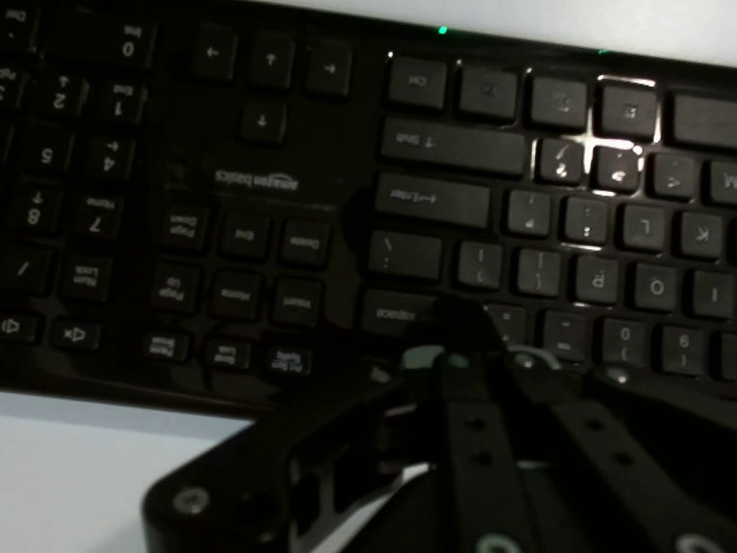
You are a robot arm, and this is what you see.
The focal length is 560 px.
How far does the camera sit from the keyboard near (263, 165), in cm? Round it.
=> 18 cm
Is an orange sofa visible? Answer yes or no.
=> No
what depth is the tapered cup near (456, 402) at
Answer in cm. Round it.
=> Not in the image
